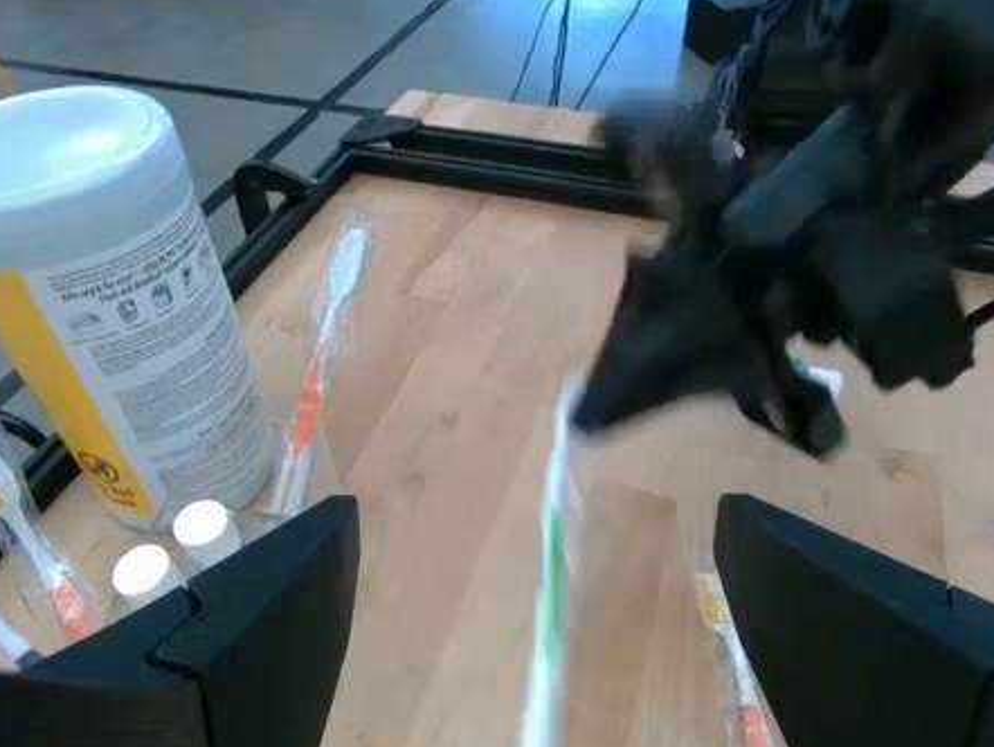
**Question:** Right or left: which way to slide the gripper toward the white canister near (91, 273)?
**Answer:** left

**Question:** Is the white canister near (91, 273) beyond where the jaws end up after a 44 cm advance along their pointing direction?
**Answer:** no

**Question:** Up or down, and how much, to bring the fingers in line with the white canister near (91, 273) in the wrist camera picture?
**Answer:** 0.1 cm up

